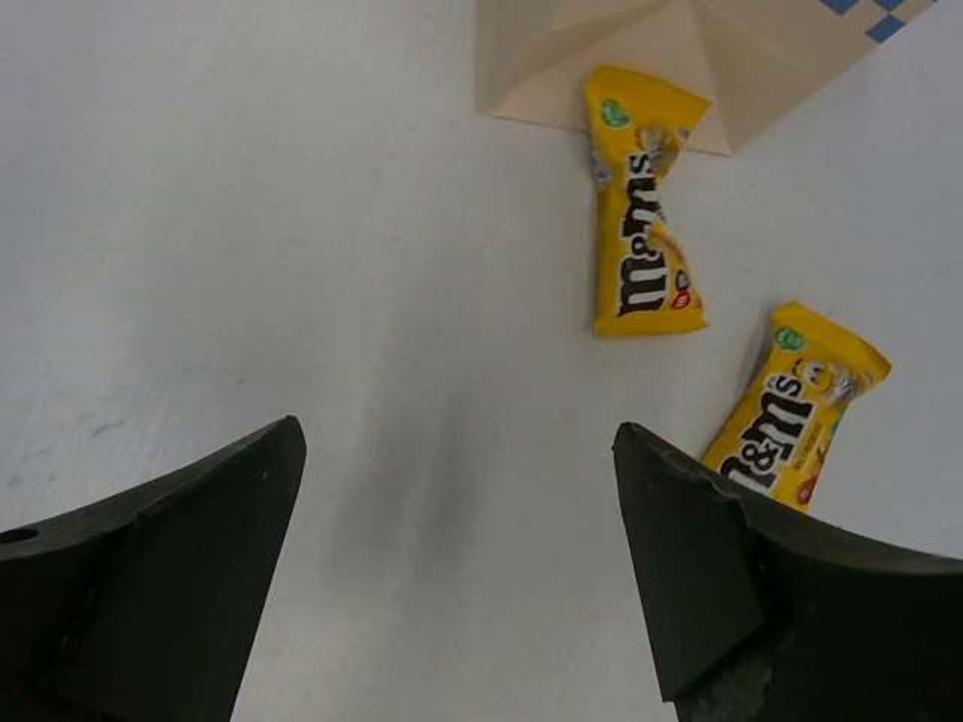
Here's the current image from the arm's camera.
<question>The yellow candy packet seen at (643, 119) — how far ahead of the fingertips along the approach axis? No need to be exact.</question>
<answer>Around 7 in.</answer>
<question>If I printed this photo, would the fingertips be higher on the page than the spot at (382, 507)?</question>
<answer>Yes.</answer>
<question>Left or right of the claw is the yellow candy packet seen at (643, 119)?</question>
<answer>Right.</answer>
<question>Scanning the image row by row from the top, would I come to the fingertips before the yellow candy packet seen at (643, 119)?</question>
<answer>No.</answer>
